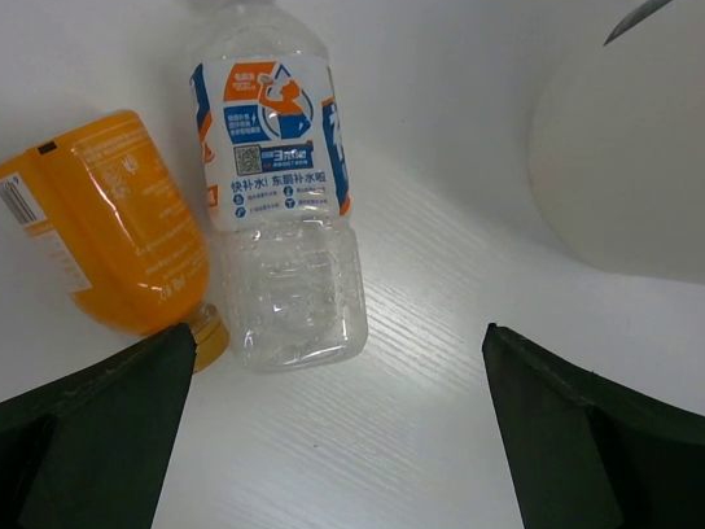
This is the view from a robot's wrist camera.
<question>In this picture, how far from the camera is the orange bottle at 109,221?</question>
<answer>It's roughly 197 mm from the lens.</answer>
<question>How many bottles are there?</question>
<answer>Two bottles</answer>
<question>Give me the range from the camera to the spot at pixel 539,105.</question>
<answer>I'd say 310 mm.</answer>
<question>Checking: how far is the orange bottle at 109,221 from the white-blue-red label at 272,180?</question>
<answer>I get 66 mm.</answer>
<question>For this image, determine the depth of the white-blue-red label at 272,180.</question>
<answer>215 mm from the camera.</answer>
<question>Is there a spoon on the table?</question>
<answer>No, there is no spoon in view.</answer>
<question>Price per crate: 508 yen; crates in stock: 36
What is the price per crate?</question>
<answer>508 yen</answer>
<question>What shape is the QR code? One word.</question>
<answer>Square</answer>
